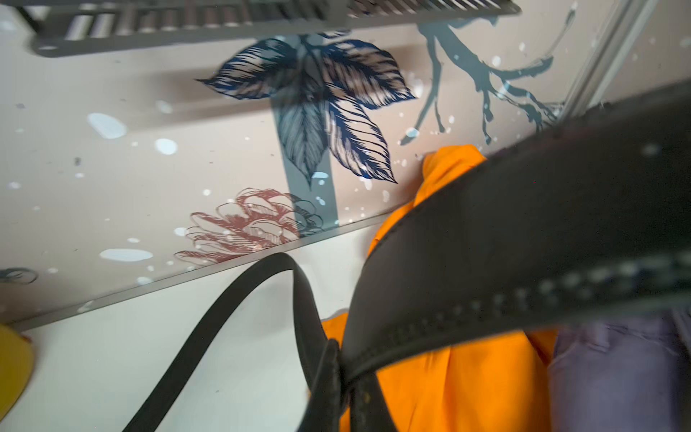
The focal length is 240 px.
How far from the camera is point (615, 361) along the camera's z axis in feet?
0.671

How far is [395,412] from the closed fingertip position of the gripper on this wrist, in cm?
22.2

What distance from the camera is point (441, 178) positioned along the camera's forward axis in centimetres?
40.6

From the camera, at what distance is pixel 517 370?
24.9 centimetres

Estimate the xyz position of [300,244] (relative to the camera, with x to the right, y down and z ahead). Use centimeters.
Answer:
(-8.8, 6.3, 49.1)

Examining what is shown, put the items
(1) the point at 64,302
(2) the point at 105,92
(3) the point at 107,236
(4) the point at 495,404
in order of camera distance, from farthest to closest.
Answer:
(1) the point at 64,302 → (3) the point at 107,236 → (2) the point at 105,92 → (4) the point at 495,404

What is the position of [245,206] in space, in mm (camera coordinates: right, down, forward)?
(-175, -8, 431)

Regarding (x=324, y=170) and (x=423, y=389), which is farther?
(x=324, y=170)

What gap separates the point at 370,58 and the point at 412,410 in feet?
1.410

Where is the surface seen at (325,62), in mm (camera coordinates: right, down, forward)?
(-27, -202, 351)

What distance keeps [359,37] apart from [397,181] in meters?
0.267

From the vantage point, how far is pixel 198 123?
33.7cm

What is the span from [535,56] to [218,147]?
0.593 m

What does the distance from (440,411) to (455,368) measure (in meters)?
0.043

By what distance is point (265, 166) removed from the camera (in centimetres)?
40.5

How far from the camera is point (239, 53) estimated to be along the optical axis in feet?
1.021

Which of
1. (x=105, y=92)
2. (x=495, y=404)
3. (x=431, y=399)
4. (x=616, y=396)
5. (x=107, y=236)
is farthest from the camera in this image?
(x=107, y=236)

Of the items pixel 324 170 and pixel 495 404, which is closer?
pixel 495 404

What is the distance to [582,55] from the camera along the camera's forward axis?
494 millimetres

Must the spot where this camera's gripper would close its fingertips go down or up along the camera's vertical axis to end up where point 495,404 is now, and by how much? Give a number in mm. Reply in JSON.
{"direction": "down", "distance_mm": 128}

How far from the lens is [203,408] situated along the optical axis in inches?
11.32

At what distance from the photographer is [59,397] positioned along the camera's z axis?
0.298 meters

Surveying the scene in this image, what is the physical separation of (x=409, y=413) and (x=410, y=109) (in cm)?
41.9

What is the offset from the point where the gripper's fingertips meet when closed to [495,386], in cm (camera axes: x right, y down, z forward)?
(15.4, 11.6, 15.0)

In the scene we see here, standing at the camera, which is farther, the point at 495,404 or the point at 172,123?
the point at 172,123

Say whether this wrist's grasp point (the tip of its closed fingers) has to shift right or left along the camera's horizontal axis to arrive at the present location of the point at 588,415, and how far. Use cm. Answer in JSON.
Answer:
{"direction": "right", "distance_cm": 19.8}

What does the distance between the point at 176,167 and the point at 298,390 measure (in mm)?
333
